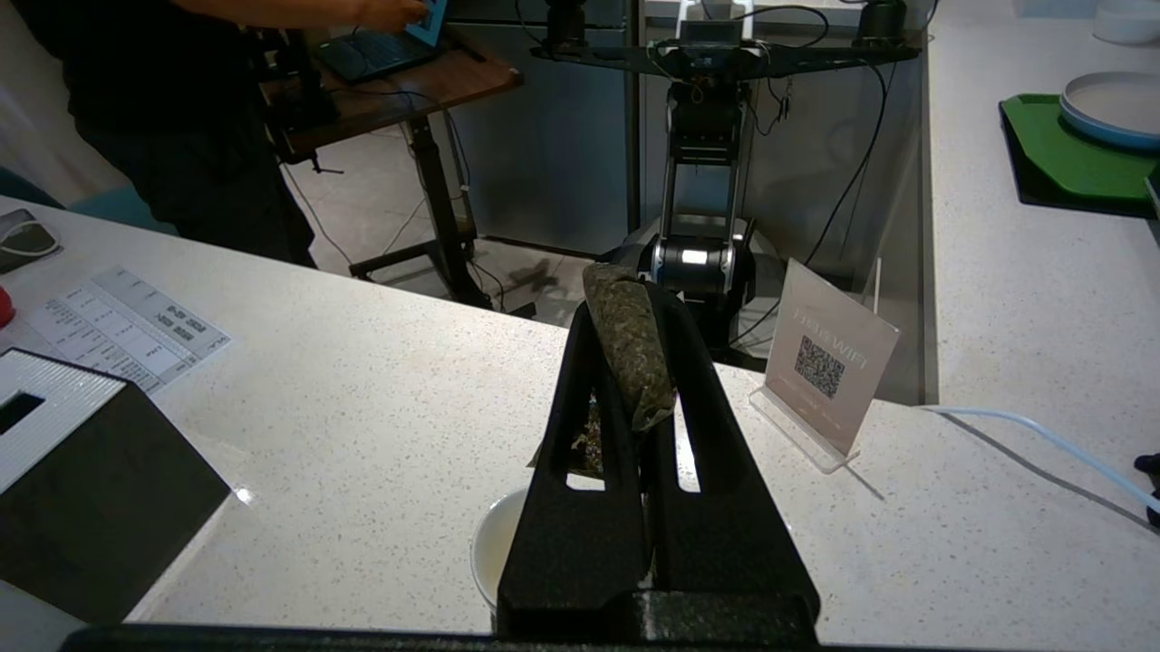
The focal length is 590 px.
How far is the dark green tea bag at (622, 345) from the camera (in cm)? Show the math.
Real size ≈ 1.1 cm
Endpoints: (603, 353), (659, 333)
Size in pixels = √((659 - 603)² + (353 - 333)²) = 59 px
Distance = focal length · real size / size in pixels = 590 · 1.1 / 59 = 11.0 cm
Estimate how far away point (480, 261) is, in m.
2.06
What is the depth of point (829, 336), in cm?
44.4
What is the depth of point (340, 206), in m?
2.39
